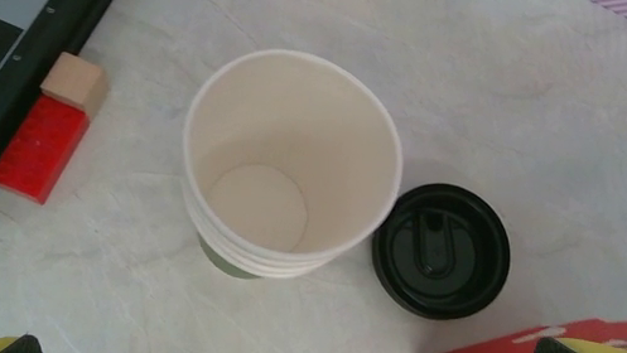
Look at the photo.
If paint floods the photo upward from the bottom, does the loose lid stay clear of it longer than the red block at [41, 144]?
No.
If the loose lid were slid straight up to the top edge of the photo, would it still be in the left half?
No.
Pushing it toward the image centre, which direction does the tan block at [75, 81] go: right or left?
Right.
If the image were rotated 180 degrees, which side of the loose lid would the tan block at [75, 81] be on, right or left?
Right.
